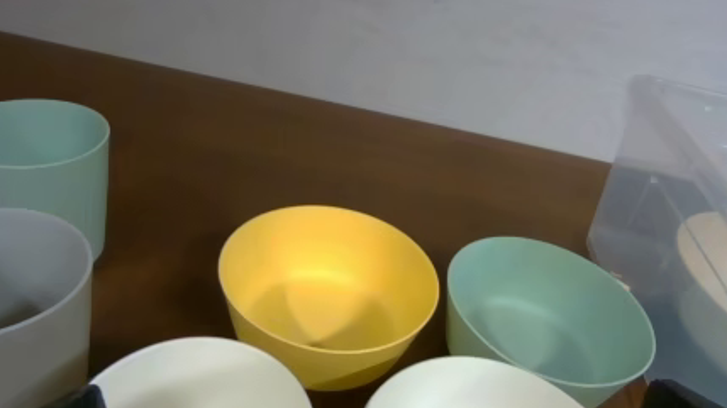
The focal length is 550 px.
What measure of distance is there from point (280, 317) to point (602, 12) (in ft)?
1.428

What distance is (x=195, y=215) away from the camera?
1.314 ft

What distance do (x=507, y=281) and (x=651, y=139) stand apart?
0.424 feet

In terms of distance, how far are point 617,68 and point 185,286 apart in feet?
1.547

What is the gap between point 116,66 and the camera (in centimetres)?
59.2

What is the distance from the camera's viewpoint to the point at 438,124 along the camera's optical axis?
24.09 inches

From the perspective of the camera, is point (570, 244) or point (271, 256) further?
point (570, 244)

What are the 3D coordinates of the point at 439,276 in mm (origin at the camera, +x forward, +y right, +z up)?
(389, 54, -52)

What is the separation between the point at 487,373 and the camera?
0.849ft

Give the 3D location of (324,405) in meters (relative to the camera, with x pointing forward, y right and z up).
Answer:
(0.284, -0.020, -0.105)

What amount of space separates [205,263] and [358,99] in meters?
0.308

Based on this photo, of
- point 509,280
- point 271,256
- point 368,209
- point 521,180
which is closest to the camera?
point 271,256

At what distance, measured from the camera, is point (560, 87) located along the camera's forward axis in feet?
1.887

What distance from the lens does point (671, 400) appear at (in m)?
0.084

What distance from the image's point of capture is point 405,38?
57.0cm

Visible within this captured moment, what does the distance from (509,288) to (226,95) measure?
0.362 meters

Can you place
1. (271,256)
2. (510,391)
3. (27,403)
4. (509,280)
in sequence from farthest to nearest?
(509,280)
(271,256)
(510,391)
(27,403)

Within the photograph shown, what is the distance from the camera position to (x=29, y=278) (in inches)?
10.05

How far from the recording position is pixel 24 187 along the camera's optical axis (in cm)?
27.4

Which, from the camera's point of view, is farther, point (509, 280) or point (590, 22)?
point (590, 22)

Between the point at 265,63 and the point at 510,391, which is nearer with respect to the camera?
the point at 510,391

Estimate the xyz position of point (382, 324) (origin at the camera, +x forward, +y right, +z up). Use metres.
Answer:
(0.331, 0.011, -0.073)

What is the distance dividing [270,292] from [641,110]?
0.269 metres
